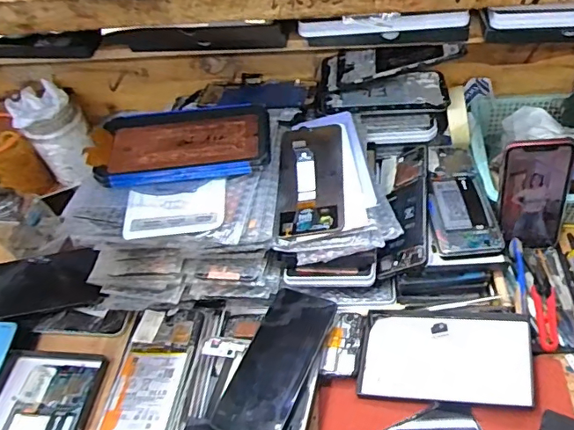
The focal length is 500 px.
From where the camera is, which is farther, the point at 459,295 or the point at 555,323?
the point at 459,295

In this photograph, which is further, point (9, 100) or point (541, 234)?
point (9, 100)

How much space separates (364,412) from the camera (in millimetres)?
482

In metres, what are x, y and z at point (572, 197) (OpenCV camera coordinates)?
(0.336, -0.022, 0.543)

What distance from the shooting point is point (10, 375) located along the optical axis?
56.6cm

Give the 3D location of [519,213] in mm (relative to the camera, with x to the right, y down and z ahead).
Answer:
(269, -3, 542)

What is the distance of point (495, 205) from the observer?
21.76 inches

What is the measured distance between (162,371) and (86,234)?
156 mm

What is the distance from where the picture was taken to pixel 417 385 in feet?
1.573

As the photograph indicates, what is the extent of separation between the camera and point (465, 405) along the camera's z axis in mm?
456

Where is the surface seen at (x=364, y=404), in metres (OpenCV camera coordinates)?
(0.079, 0.192, 0.487)

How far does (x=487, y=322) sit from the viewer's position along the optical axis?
498mm

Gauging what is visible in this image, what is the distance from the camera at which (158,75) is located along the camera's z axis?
71.5 centimetres

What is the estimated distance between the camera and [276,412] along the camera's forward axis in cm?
46.7

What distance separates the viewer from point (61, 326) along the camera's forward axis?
24.16 inches

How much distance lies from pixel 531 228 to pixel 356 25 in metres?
0.301

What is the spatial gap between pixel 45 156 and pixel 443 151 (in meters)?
0.517

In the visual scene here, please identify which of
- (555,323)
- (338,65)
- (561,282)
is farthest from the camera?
(338,65)

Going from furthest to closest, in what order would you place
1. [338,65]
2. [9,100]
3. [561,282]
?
[9,100], [338,65], [561,282]

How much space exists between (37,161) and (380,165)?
46.1cm

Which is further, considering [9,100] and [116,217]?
[9,100]

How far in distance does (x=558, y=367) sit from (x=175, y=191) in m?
0.435

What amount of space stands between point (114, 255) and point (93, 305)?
0.309 feet
